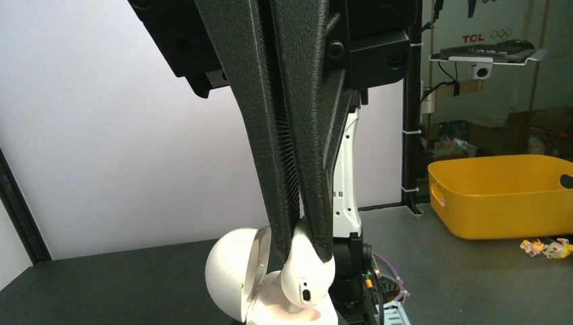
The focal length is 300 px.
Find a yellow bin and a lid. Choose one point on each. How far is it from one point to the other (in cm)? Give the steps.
Yellow bin: at (500, 198), depth: about 57.1 cm
Lid: at (237, 260), depth: about 7.7 cm
Offset across the image: about 43.0 cm
Depth offset = 57.1 - 7.7 = 49.4 cm
Total distance = sqrt(offset across the image^2 + depth offset^2) = sqrt(43.0^2 + 49.4^2) = 65.5 cm
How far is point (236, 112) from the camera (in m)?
0.707
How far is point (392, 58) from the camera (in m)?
0.117
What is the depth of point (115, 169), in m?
0.733
